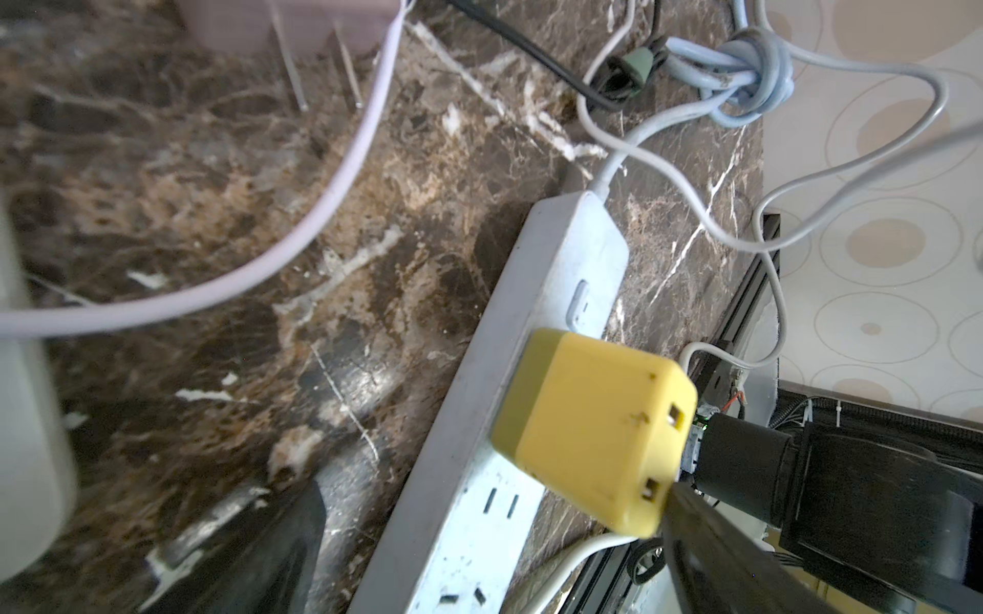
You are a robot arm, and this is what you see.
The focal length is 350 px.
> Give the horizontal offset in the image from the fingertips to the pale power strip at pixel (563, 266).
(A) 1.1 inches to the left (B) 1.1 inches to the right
(B) 1.1 inches to the right
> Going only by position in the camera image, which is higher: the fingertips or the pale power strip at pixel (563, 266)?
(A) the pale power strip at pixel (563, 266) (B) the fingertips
(A) the pale power strip at pixel (563, 266)
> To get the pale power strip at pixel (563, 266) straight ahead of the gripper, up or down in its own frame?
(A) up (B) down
(A) up
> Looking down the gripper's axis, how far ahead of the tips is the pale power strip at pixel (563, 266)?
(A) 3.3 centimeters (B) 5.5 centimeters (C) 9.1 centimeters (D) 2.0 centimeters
(B) 5.5 centimeters
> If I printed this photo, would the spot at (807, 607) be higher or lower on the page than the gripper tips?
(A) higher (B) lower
(B) lower
